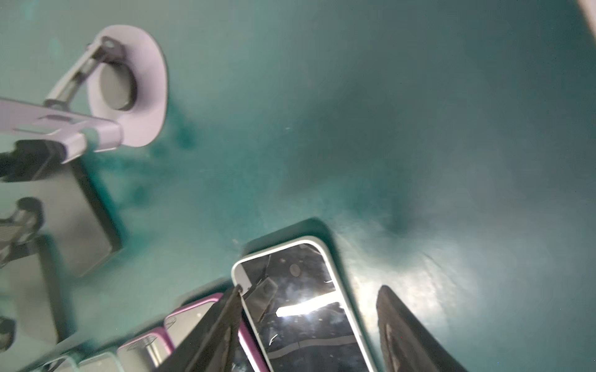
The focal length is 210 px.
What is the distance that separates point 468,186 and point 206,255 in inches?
7.00

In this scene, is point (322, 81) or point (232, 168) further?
point (232, 168)

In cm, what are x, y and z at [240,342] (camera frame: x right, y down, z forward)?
(-5.1, 11.2, 15.3)

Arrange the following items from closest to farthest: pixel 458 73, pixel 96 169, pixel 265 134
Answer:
pixel 458 73 < pixel 265 134 < pixel 96 169

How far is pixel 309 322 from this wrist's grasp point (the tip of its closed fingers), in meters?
0.06

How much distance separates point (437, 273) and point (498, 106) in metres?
0.08

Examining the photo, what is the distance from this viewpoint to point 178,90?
150mm

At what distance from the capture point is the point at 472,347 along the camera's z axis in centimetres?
11.4

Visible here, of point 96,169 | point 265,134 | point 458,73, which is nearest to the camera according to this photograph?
point 458,73

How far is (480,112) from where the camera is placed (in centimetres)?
10.1

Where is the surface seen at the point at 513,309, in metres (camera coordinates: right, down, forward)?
(0.104, 0.063, 0.106)

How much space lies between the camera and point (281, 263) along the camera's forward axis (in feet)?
0.47

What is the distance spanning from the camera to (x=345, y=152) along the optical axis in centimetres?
12.2

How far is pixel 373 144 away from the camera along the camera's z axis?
117 mm

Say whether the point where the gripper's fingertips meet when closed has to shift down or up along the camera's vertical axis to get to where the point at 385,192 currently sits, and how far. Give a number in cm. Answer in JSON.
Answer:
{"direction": "up", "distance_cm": 4.4}

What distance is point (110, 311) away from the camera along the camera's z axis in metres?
0.21

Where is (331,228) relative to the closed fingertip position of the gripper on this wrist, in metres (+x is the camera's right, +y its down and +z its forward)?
(0.015, -0.022, 0.036)

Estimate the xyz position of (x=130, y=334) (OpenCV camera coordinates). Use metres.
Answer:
(-0.174, 0.141, 0.203)

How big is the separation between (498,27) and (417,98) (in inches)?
1.65

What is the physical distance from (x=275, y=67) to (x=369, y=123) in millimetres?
65

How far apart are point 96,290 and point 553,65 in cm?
37.6

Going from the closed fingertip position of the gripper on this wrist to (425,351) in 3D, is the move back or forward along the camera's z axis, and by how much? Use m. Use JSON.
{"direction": "back", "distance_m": 0.034}

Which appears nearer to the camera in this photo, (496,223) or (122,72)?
(496,223)

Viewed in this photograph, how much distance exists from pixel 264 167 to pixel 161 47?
0.367ft

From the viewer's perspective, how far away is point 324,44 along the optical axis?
11.8 centimetres

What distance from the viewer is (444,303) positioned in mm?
116
